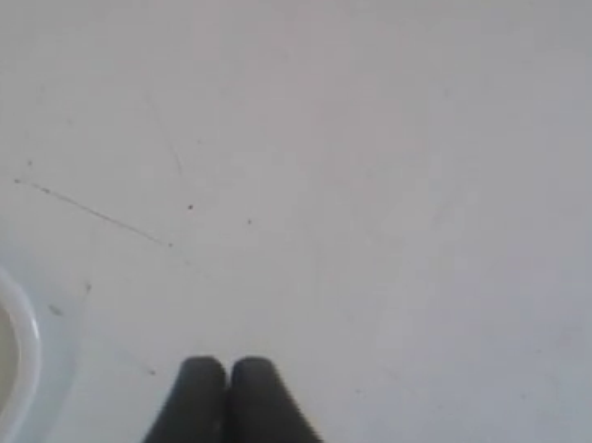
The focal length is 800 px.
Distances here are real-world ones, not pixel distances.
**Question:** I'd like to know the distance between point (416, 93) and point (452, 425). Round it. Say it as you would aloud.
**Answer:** nine centimetres

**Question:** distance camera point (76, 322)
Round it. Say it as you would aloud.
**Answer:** twenty-one centimetres

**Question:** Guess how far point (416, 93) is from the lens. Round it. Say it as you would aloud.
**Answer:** twenty-three centimetres

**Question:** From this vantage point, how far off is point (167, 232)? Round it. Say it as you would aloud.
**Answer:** twenty-one centimetres

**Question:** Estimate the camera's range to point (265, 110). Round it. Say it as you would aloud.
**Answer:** twenty-two centimetres

